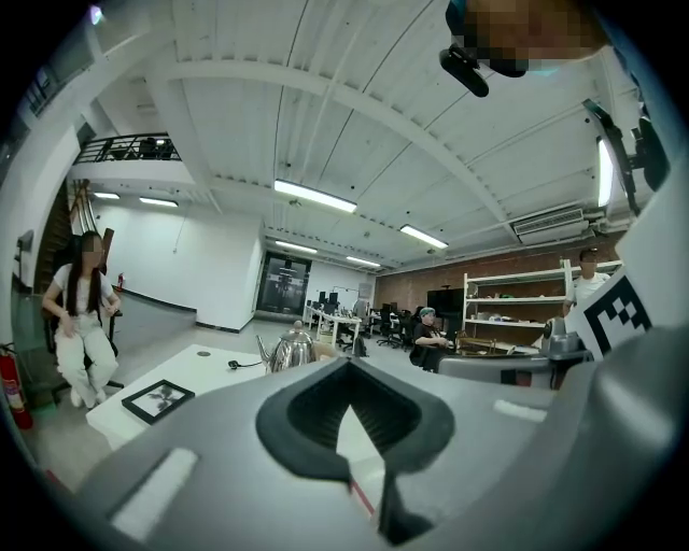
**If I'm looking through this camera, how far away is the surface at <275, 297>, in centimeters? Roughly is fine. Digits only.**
478

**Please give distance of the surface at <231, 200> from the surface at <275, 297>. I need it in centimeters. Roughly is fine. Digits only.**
297

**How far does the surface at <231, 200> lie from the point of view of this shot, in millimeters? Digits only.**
2949

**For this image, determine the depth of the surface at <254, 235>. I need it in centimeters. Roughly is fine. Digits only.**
349

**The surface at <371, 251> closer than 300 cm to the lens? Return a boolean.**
False

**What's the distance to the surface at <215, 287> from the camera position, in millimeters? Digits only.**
3044

